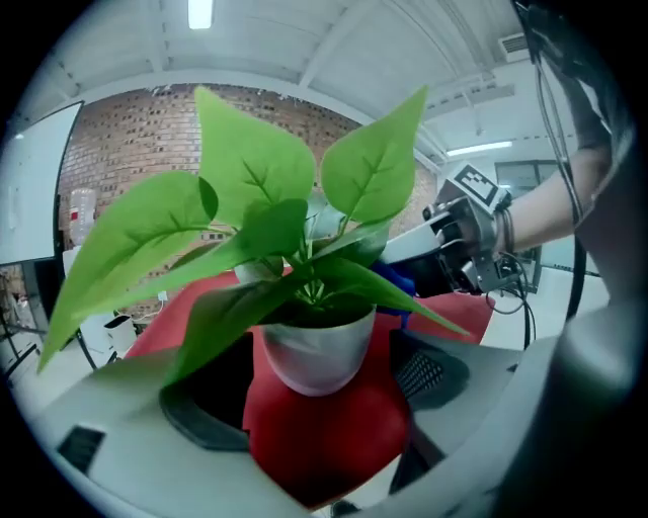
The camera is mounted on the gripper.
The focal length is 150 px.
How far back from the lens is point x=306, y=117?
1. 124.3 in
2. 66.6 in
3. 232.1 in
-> 2
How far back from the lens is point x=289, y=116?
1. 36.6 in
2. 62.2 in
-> 2
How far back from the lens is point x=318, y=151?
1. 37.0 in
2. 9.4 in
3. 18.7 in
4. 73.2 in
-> 4
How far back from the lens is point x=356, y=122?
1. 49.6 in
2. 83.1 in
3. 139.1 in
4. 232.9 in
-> 2
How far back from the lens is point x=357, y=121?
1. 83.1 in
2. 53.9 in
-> 1
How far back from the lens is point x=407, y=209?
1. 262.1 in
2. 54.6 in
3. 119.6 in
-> 3
